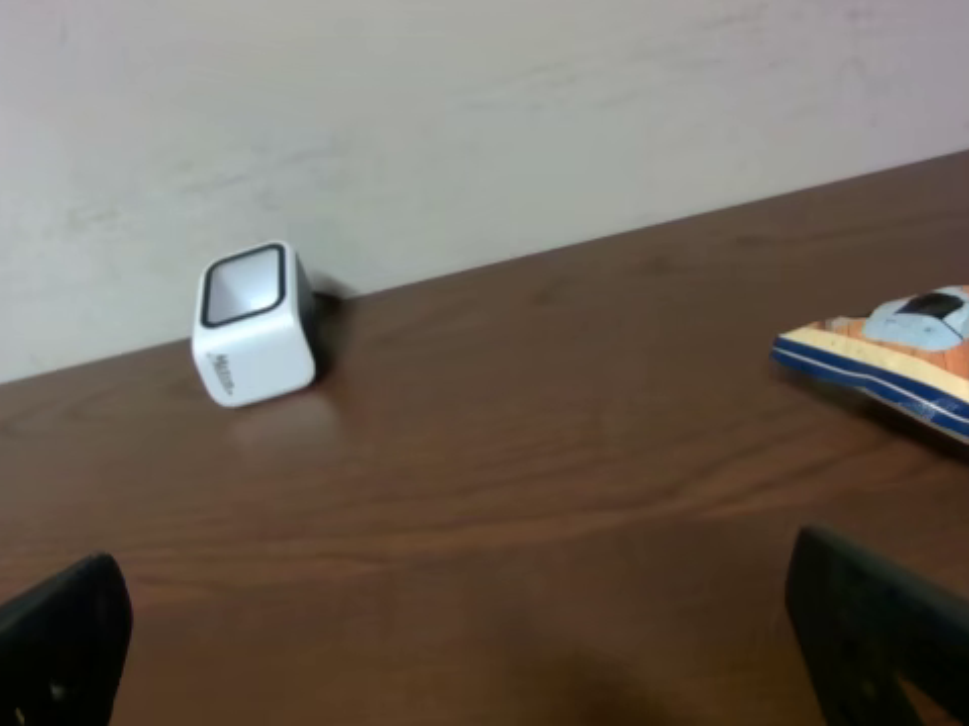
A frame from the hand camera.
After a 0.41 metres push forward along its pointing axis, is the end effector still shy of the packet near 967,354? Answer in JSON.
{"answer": false}
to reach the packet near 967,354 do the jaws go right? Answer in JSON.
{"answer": true}
